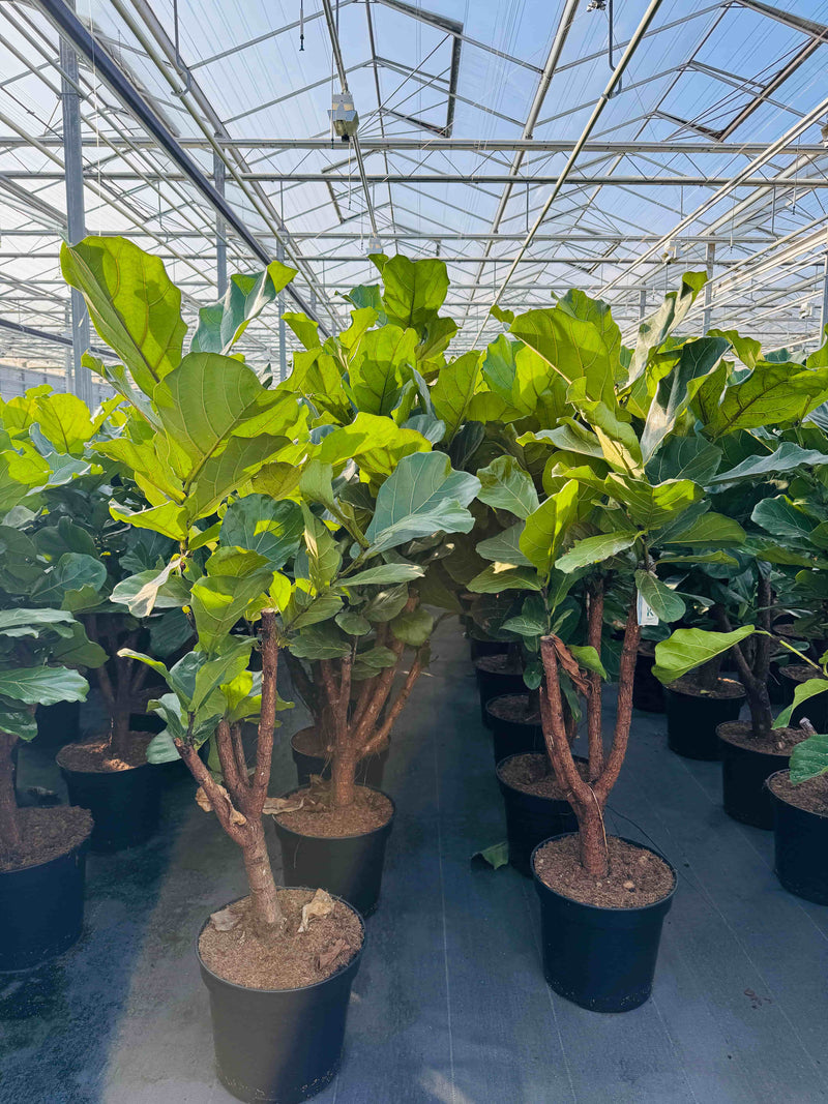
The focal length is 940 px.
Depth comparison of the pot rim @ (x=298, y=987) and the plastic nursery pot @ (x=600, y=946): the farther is the plastic nursery pot.
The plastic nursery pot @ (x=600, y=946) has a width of 0.37 metres.
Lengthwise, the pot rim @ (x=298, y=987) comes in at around 0.35 metres.
